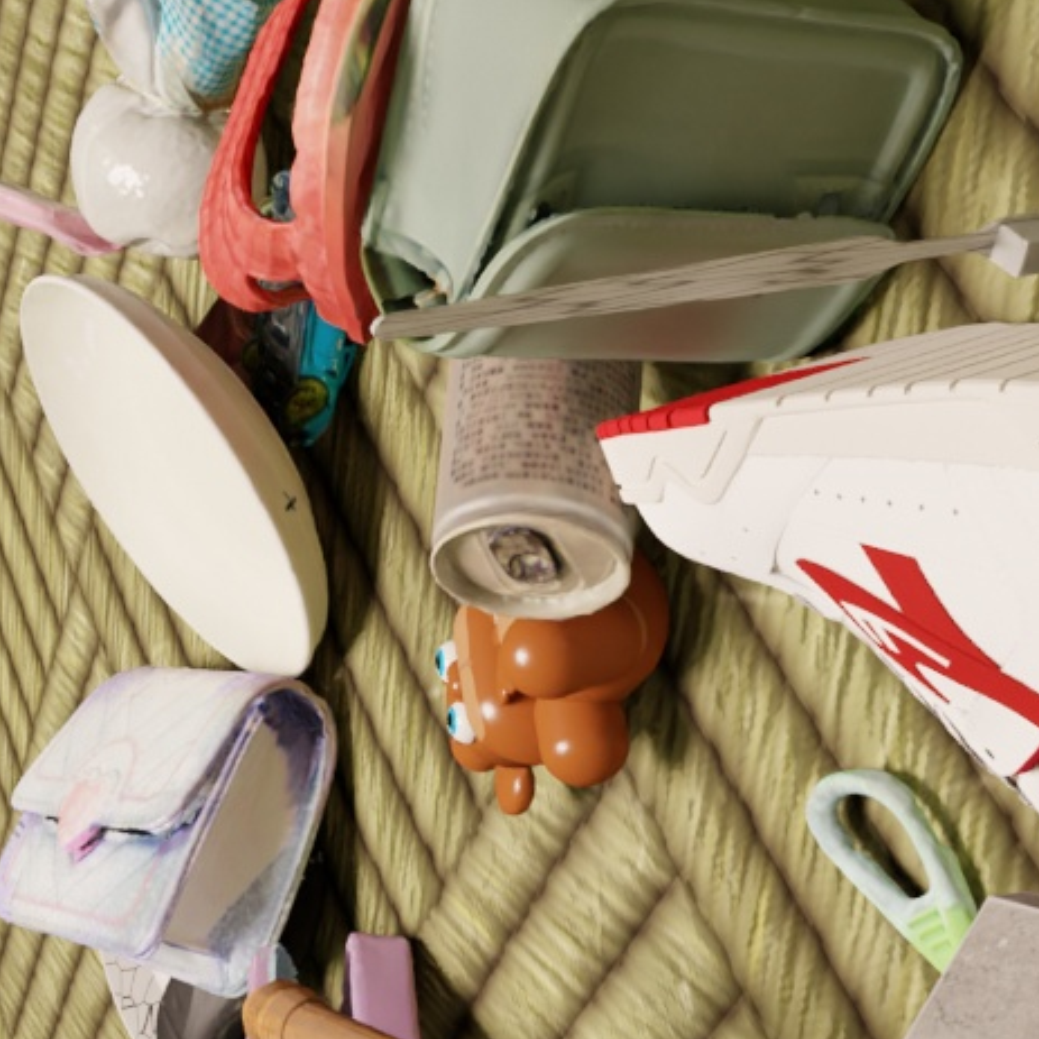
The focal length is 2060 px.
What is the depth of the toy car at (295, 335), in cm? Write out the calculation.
Opposite edges: (274, 172), (311, 447)
Real size ≈ 10.2 cm
Apparent size = √((311 - 274)² + (447 - 172)²) = 277 px
Depth = focal length × real size / apparent size = 2060 × 10.2 / 277 = 75.9 cm
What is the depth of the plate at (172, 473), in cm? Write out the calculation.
Opposite edges: (35, 278), (317, 646)
Real size ≈ 18.2 cm
Apparent size = √((317 - 35)² + (646 - 278)²) = 464 px
Depth = focal length × real size / apparent size = 2060 × 18.2 / 464 = 80.8 cm
